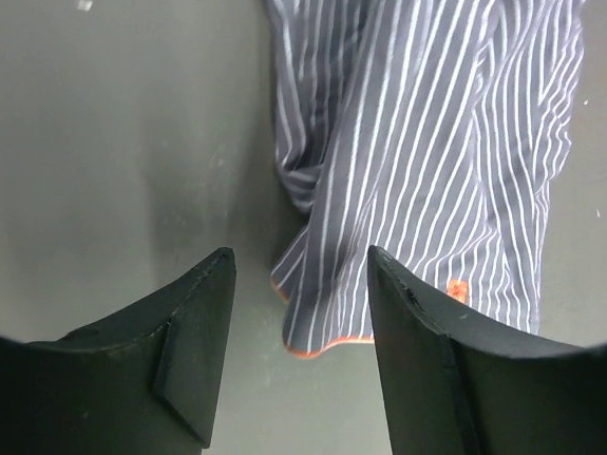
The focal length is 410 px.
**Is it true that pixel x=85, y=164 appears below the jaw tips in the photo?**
No

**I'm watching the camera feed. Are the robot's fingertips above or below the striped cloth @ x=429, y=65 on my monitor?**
Below

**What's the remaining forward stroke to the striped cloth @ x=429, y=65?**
0.056 m

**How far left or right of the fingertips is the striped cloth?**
Right 0.047 m

